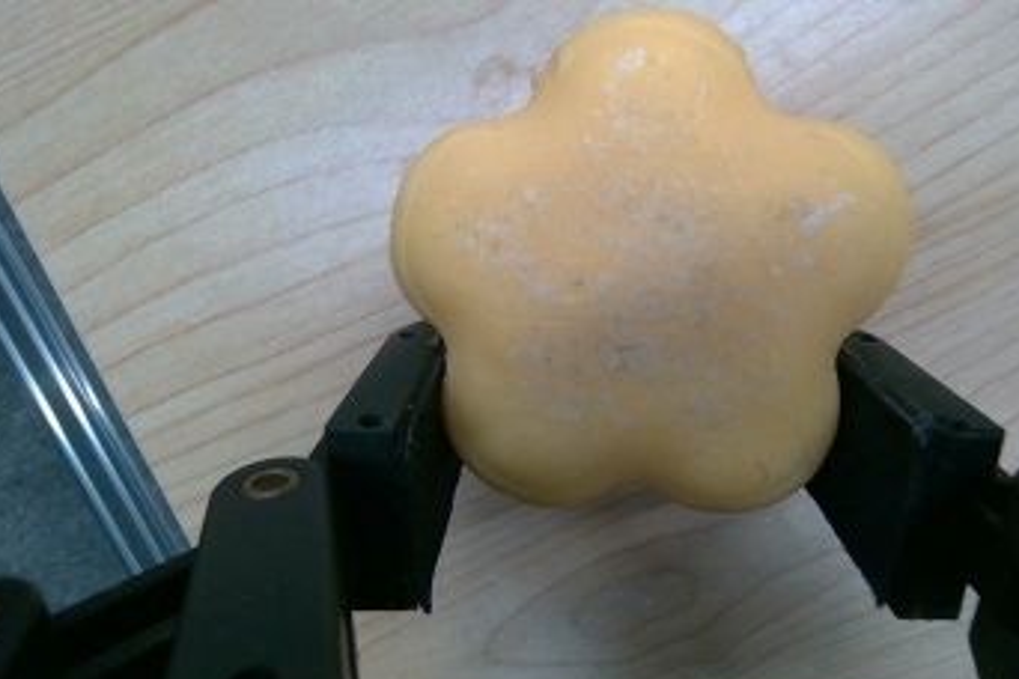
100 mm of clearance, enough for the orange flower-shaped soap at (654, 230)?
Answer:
yes
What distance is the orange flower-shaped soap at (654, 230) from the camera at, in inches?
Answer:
2.8 in
